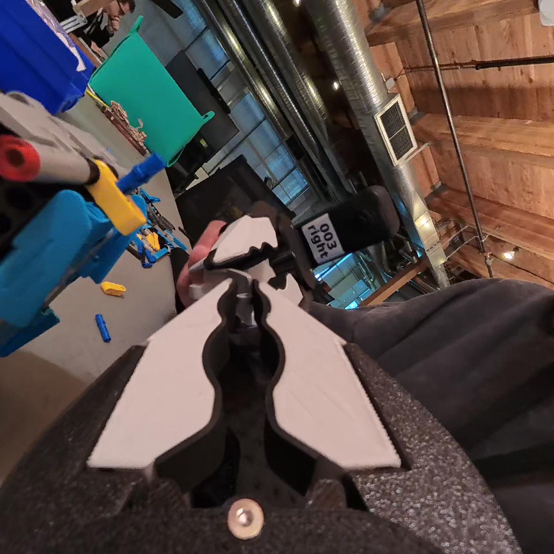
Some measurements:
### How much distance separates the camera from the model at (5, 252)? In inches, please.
~3.0 in.

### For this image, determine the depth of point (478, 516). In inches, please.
~2.1 in.

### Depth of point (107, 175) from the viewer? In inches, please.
~3.8 in.

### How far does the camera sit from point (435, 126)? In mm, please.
~4250 mm.

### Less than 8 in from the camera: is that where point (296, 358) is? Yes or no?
Yes.

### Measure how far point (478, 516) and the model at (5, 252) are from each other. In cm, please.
~11.5 cm.

